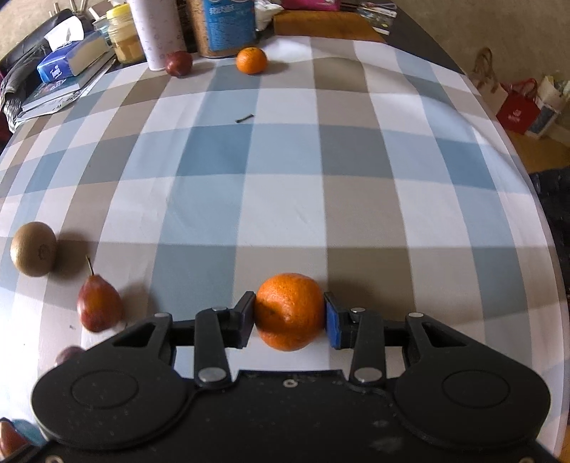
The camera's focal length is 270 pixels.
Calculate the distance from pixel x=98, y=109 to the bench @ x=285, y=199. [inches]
12.4
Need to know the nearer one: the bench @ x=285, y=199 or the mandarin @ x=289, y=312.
mandarin
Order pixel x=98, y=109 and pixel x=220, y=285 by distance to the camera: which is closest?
pixel x=220, y=285
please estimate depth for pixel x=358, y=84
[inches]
10.8
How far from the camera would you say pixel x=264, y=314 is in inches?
4.9
